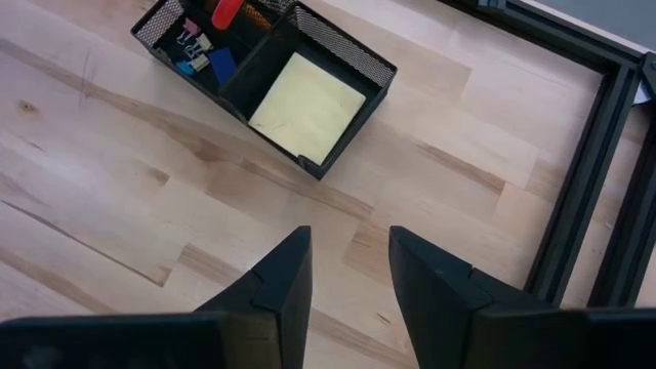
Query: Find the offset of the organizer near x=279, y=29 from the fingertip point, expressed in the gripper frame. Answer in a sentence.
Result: Travel 51 mm left, 78 mm up and 210 mm forward.
